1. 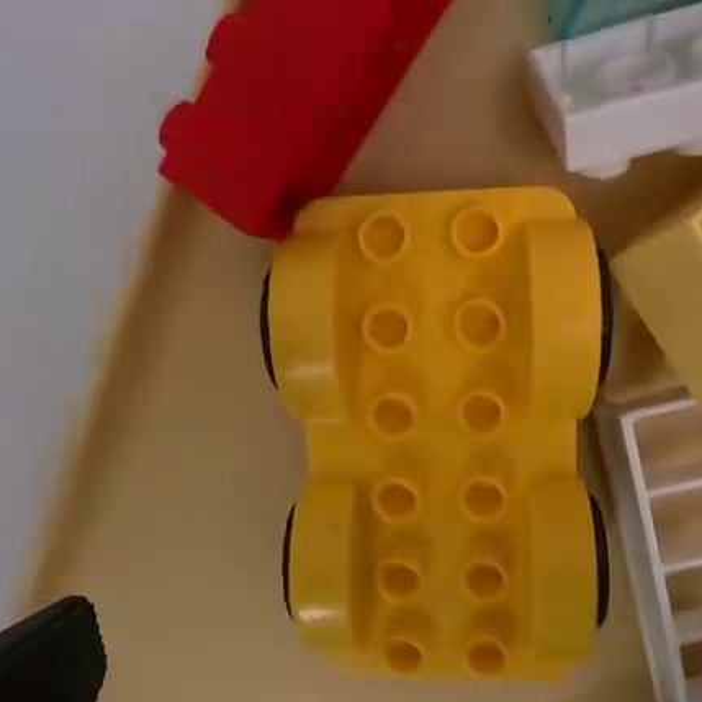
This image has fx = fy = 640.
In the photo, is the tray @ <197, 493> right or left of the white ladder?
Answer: Left
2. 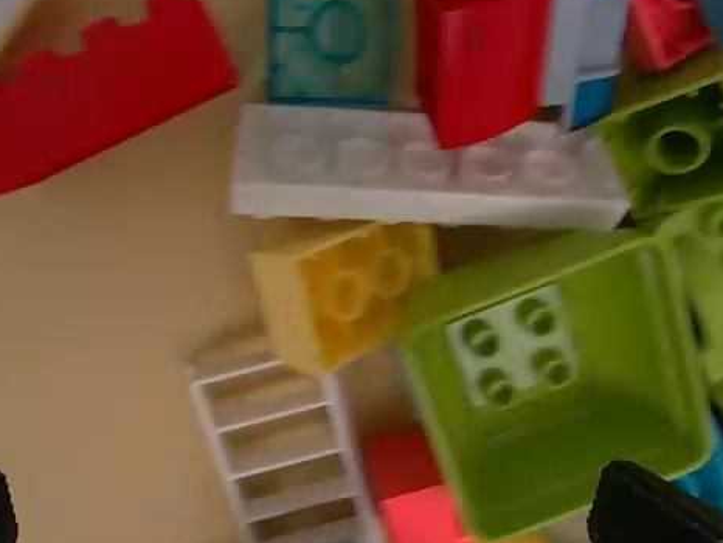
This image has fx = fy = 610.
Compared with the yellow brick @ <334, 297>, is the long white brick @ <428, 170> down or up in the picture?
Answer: Up
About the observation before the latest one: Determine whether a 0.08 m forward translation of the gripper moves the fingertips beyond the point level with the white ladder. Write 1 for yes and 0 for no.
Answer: 1
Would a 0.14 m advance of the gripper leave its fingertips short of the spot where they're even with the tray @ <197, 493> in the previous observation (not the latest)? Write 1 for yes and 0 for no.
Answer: 0
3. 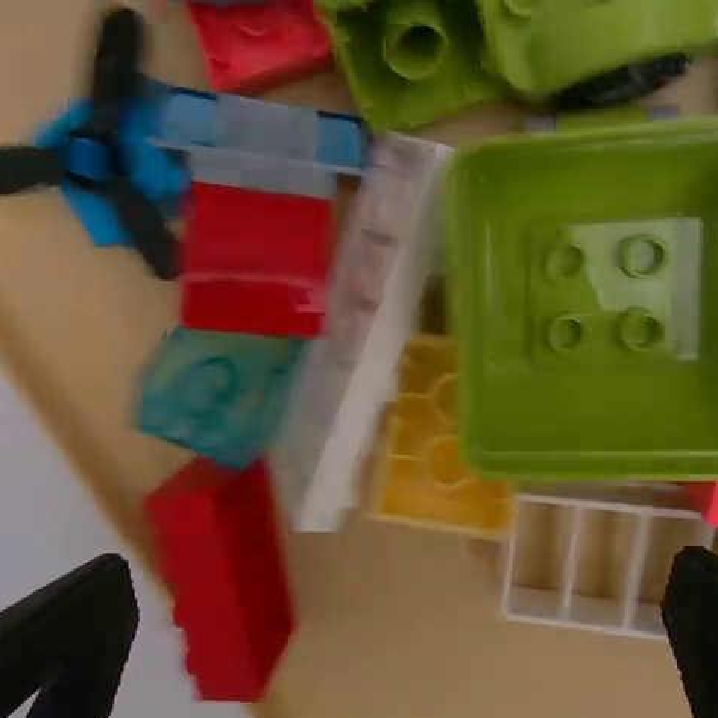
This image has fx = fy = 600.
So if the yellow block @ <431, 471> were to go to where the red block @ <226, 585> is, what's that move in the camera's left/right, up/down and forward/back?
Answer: 0.054 m left / 0.033 m down / 0.017 m forward
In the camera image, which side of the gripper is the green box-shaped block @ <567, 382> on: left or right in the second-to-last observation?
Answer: Right
